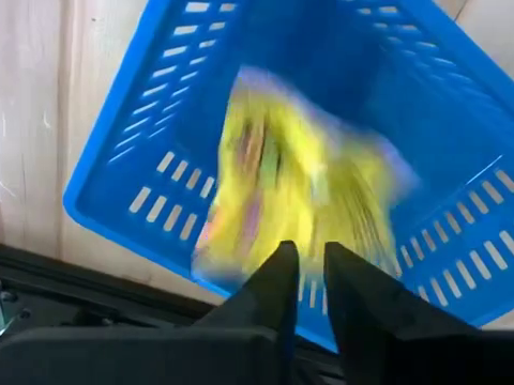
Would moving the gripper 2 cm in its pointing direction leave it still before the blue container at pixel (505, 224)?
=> yes
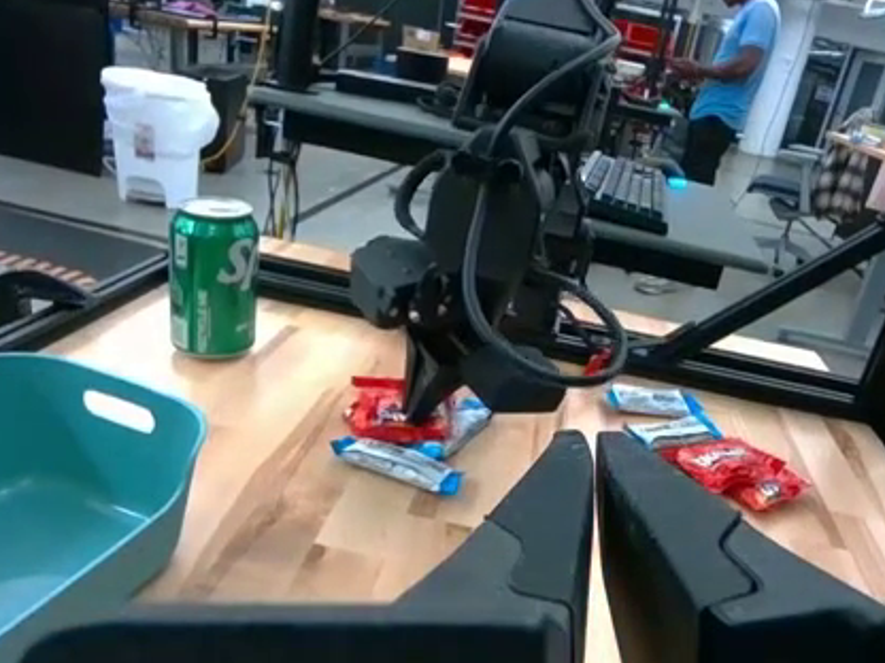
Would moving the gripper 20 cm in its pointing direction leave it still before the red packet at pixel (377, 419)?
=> yes
